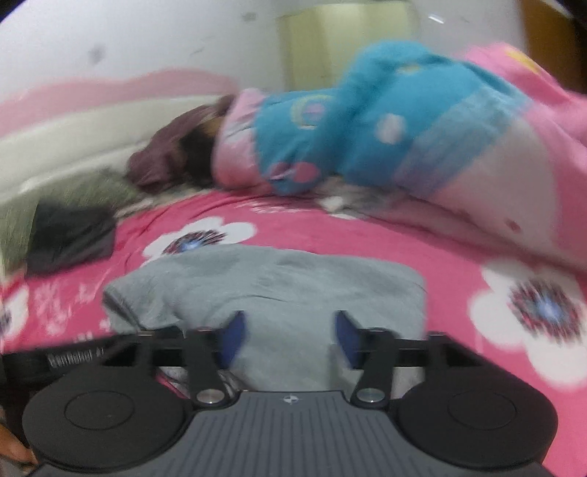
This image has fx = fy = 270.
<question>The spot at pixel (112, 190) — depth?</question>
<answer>It's 0.673 metres away.</answer>
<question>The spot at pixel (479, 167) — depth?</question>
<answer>It's 0.314 metres away.</answer>
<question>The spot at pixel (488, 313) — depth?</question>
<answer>It's 0.270 metres away.</answer>
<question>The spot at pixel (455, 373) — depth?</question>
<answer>It's 0.062 metres away.</answer>
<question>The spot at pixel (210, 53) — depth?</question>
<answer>It's 1.281 metres away.</answer>
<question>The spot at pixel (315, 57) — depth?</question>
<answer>It's 1.785 metres away.</answer>
